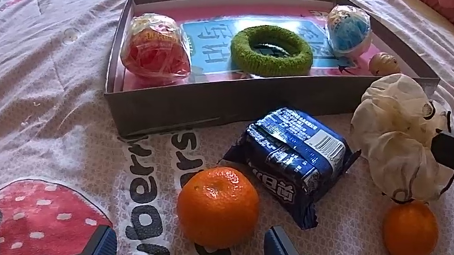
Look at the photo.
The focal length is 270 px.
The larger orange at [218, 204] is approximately 3.8 centimetres in width.
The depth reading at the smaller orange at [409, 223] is 11.1 centimetres.
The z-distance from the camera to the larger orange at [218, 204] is 11.9 centimetres.
